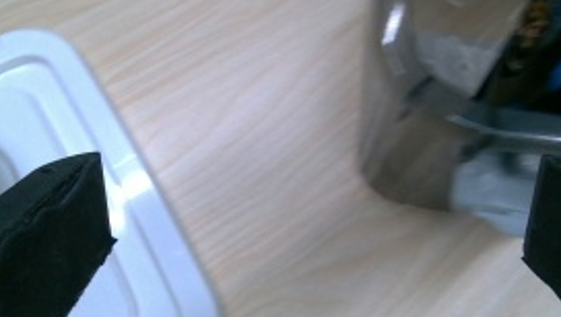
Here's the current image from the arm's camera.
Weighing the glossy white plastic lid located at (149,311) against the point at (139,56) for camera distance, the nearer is the glossy white plastic lid located at (149,311).
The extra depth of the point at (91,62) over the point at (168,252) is 0.04 m.
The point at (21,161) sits 0.25 m from the camera.
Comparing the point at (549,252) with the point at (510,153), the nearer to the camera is the point at (549,252).
